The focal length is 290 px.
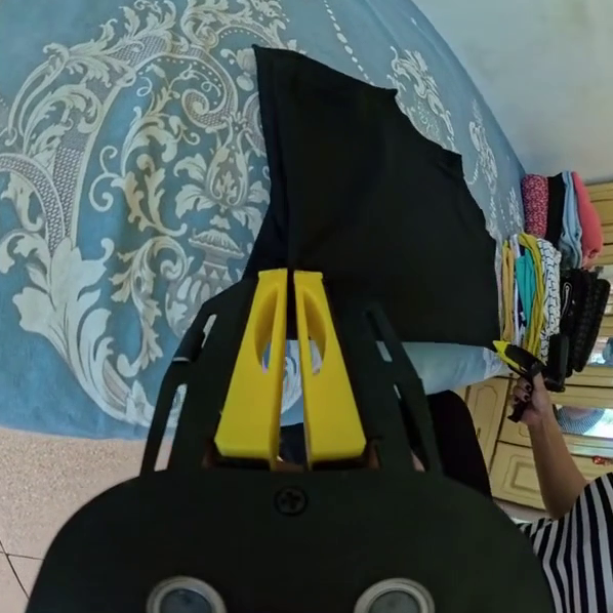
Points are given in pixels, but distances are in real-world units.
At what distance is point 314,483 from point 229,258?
0.191 meters

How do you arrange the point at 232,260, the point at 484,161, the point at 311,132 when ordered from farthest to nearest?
1. the point at 484,161
2. the point at 311,132
3. the point at 232,260

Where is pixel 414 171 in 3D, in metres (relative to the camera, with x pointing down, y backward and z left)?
(-0.196, -0.382, -0.163)

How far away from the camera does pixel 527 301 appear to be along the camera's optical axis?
66.3 cm

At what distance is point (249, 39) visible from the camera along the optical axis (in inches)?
8.59

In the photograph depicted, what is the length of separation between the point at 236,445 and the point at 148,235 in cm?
16.8

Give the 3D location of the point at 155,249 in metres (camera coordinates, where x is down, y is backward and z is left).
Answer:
(-0.038, -0.181, 0.105)

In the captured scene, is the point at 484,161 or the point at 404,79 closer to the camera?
the point at 404,79

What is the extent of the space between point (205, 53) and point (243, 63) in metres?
0.042

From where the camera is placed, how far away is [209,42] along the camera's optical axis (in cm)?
19.0

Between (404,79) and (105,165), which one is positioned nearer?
(105,165)

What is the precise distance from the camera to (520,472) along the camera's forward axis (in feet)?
4.154

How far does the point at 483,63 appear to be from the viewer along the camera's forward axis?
24.72 inches

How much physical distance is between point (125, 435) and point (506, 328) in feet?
2.719

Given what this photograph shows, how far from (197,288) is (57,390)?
0.399 ft

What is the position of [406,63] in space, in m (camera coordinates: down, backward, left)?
(-0.473, -0.424, -0.207)

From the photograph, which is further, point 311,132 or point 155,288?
point 311,132

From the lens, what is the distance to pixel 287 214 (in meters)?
0.241

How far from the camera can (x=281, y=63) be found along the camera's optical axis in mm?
230

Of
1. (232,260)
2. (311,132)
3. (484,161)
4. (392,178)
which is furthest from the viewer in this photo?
(484,161)

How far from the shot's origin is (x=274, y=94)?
227 mm

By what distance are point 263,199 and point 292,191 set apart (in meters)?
0.027

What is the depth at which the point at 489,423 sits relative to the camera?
144.9 cm
